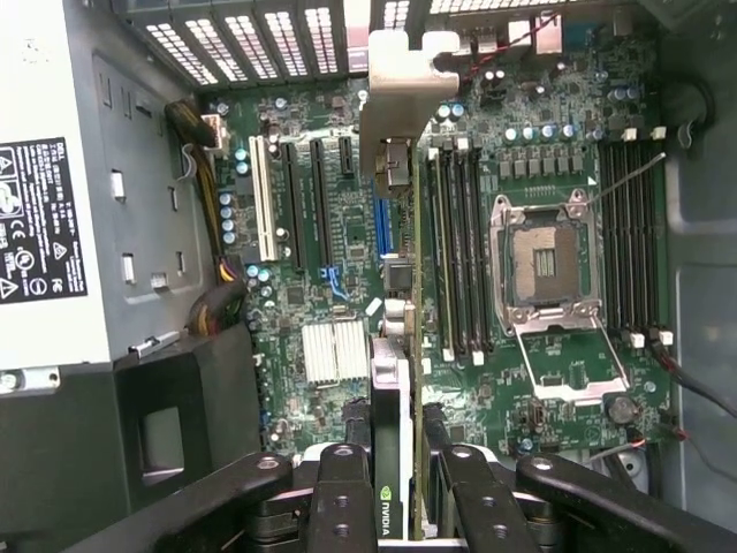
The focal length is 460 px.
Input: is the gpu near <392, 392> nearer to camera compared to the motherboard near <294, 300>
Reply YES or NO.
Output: YES
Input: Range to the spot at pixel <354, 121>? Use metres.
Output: Maybe 0.322 m.
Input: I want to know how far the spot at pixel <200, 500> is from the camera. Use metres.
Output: 0.085 m.
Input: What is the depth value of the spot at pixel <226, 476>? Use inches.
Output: The depth is 3.7 in.
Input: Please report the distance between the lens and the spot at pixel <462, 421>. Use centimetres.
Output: The camera is 33.7 cm from the spot at pixel <462, 421>.
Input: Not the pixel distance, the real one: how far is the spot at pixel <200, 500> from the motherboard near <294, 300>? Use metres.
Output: Roughly 0.247 m in a straight line.
